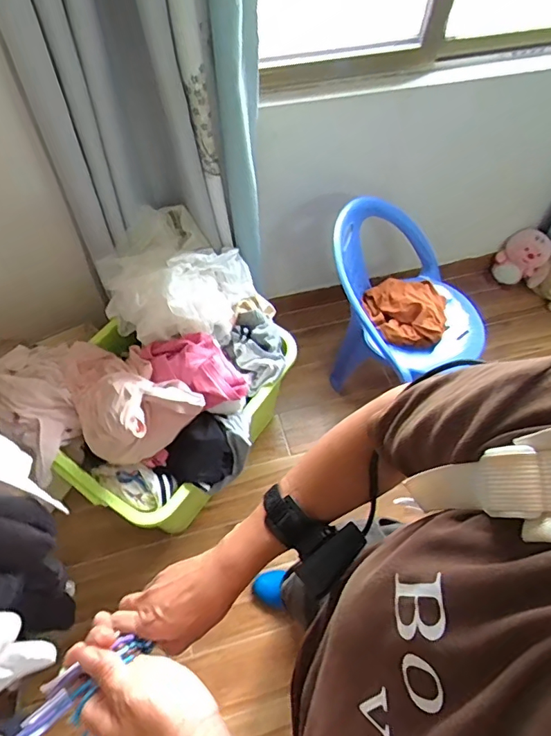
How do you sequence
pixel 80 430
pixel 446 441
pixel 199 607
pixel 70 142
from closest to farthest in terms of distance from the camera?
pixel 446 441
pixel 199 607
pixel 70 142
pixel 80 430

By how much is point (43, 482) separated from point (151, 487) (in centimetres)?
27.4

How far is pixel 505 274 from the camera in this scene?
2.052 m

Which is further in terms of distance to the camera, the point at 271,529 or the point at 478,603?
the point at 271,529

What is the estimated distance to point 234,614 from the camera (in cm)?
127.4

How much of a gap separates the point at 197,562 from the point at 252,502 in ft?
3.320

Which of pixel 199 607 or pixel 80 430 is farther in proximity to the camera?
pixel 80 430

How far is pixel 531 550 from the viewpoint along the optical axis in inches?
8.05

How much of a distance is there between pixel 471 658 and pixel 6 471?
63.8 cm

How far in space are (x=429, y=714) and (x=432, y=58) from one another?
143.2cm

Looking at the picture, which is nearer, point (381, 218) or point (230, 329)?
point (230, 329)

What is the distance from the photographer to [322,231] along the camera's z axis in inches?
64.65

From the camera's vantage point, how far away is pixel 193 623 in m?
0.429

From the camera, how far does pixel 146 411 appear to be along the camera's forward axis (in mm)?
1046

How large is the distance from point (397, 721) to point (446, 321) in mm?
1312

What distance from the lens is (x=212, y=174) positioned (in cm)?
104.3

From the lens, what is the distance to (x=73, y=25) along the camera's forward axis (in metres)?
0.768

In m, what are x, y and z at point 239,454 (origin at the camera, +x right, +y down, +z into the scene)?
(-0.082, 0.199, 1.100)

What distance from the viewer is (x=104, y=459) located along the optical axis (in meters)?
1.128

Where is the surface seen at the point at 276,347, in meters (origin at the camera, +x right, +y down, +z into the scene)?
(0.003, -0.052, 1.232)

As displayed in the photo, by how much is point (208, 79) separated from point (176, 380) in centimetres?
59.2

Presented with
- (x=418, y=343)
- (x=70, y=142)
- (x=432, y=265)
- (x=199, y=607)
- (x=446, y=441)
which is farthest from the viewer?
(x=432, y=265)

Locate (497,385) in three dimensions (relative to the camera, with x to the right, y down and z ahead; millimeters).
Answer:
(114, 9, 247)
